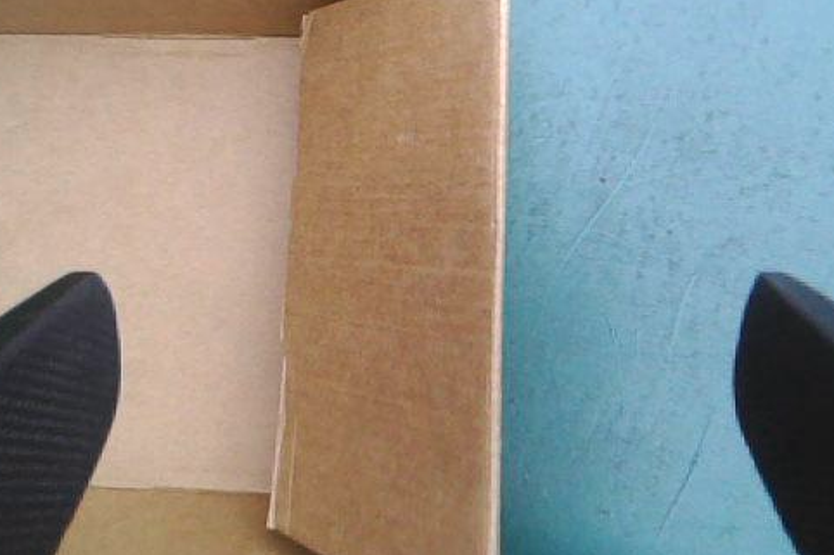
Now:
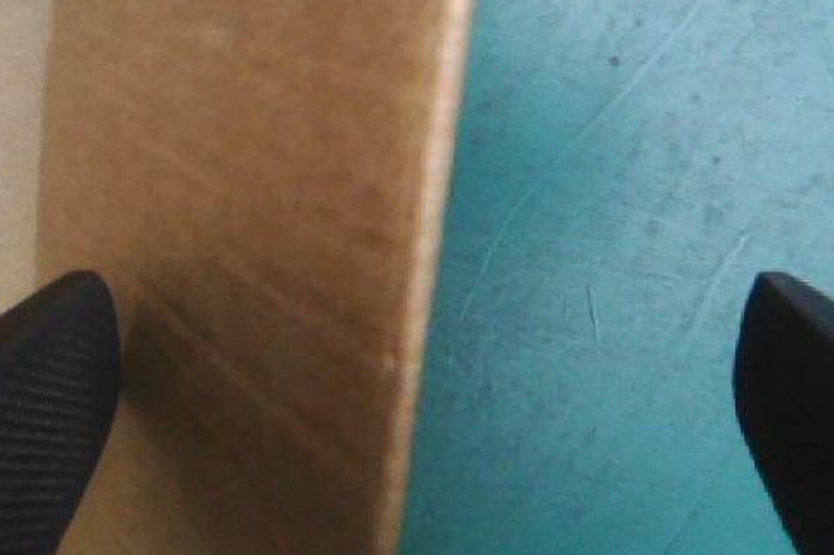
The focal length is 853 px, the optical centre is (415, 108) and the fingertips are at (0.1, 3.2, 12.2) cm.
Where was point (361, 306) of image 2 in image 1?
[479, 209]
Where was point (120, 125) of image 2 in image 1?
[350, 194]
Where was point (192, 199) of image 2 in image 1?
[397, 207]
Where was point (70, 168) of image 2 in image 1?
[315, 229]
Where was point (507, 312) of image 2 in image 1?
[560, 333]
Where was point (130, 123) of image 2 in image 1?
[357, 191]
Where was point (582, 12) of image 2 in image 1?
[581, 154]
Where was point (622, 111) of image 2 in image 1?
[611, 208]
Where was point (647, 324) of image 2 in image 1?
[645, 335]
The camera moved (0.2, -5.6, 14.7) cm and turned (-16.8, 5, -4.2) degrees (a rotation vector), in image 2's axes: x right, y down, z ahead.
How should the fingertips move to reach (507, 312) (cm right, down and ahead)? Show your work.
Same point in image 1: (560, 333)
Lens distortion: small
Corrected for the turn = (560, 333) rotated by (16.8, -5, 4.2) degrees = (473, 84)
Disparity in y = 84 − 312 = -228 px
Pixels from centre = 84 − 108 = -24 px
Depth = (focal length × move down − pixels from centre × move ahead) / disparity = (853 × (-5.6) − (-24) × 14.7) / (-228) = (-4776.8 − (-352.8)) / (-228) = -4424 / (-228) = 19.4 cm
Right of the camera = (x − centre x) × depth / focal length = (507 − 415) × 19.4 / 853 = 2.1 cm
Down from the camera = (y − centre y) × depth / focal length = (312 − 108) × 19.4 / 853 = 4.6 cm
From the fingertips = (right, down, depth) − fingertips = (2.1, 4.6, 19.4) − (0.1, 3.2, 12.2) = (2.0, 1.4, 7.2) cm
Would the fingertips close on that exact spot? no
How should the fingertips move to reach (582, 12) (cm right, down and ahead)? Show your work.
Same point in image 1: (581, 154)
Lens distortion: small
Corrected for the turn = (581, 154) rotated by (16.8, -5, 4.2) degrees = (513, -89)
Disparity in y = -89 − 12 = -101 px
Pixels from centre = -89 − 108 = -197 px
Depth = (focal length × move down − pixels from centre × move ahead) / disparity = (853 × (-5.6) − (-197) × 14.7) / (-101) = (-4776.8 − (-2895.9)) / (-101) = -1880.9 / (-101) = 18.6 cm
Right of the camera = (x − centre x) × depth / focal length = (582 − 415) × 18.6 / 853 = 3.6 cm
Down from the camera = (y − centre y) × depth / focal length = (12 − 108) × 18.6 / 853 = -2.1 cm
From the fingertips = (right, down, depth) − fingertips = (3.6, -2.1, 18.6) − (0.1, 3.2, 12.2) = (3.5, -5.3, 6.4) cm
Would the fingertips close on that exact spot? no
